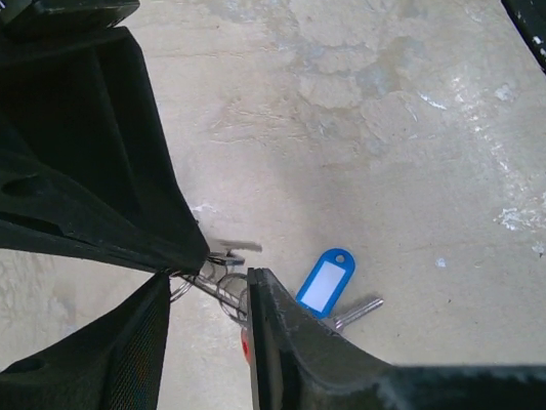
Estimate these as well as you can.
Q1. What's the camera's distance to point (74, 318)?
[a] 54.5cm [b] 31.5cm
A1. [b]

Q2. Guess how far point (92, 59) is from the lens.
[a] 4.0cm [b] 6.6cm [c] 10.9cm
A2. [c]

Q3. What's the depth of point (382, 43) in this frame?
[a] 60.1cm [b] 29.6cm [c] 122.1cm
A3. [b]

Q4. Can you measure point (413, 50) to point (267, 38)?
[a] 6.8cm [b] 14.7cm [c] 4.6cm [d] 10.0cm
A4. [d]

Q5. ok so point (118, 251) and point (413, 50), which one is further away from the camera in this shot
[a] point (413, 50) [b] point (118, 251)
A5. [a]

Q6. Check: point (267, 38) nearer than 18cm to camera?
[a] Yes [b] No
A6. [b]

Q7. How far away from the viewer does point (47, 289) sit?
[a] 17.2cm [b] 61.4cm [c] 9.1cm [d] 32.5cm
A7. [d]

